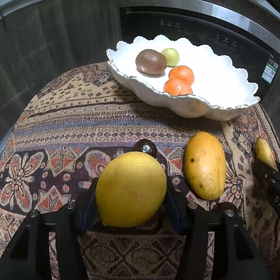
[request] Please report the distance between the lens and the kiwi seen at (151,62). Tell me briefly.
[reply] Close to 219 mm.
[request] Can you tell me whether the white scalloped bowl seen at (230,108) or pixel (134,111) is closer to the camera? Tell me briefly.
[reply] Looks like the white scalloped bowl seen at (230,108).
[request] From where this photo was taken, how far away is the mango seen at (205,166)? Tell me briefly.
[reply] Depth: 116 mm.
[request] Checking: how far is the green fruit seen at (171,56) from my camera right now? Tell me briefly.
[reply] Maybe 253 mm.
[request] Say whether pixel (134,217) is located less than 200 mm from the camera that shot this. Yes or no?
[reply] yes
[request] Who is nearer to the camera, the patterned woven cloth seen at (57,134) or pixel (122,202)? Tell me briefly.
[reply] Pixel (122,202) sits closer.
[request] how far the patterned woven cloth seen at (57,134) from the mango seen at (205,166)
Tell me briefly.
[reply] I'd say 198 mm.
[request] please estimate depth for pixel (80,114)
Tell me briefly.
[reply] It's roughly 194 mm from the lens.
